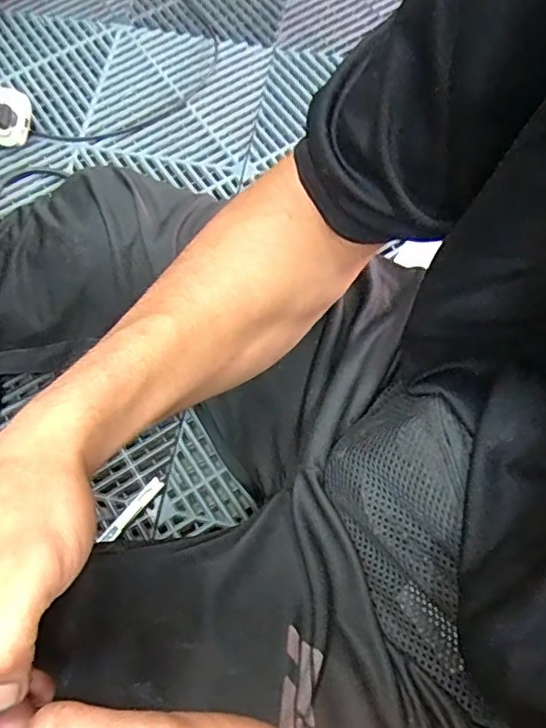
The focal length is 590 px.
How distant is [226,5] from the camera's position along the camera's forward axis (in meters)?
0.794

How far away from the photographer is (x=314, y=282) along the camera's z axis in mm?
340

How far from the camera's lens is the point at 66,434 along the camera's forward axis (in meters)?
0.235

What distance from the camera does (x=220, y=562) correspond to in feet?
1.147

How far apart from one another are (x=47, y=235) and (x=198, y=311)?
21.7 cm

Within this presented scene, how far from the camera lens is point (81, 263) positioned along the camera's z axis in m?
0.451

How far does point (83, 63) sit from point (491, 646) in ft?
2.466

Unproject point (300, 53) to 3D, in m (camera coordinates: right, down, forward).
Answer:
(0.023, -0.376, 0.770)

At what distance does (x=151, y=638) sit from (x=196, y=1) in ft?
2.575

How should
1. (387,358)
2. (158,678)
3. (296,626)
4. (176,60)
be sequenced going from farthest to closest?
(176,60), (387,358), (296,626), (158,678)

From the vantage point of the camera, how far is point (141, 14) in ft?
2.506

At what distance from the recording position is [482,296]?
0.292 meters

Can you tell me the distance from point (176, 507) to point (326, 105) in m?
0.354

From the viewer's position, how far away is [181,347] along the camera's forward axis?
0.289m

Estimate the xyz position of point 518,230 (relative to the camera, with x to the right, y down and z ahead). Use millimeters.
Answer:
(98, -53, 265)

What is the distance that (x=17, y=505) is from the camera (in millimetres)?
199

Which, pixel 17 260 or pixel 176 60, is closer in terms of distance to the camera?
pixel 17 260

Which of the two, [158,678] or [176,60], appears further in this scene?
[176,60]

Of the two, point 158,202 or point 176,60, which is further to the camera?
point 176,60

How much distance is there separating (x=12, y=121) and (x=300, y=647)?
2.014 feet

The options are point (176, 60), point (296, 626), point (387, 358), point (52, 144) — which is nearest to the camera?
point (296, 626)

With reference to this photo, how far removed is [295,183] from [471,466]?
0.180 meters

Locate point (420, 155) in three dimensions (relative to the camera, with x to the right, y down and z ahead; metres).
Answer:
(0.066, -0.097, 0.303)
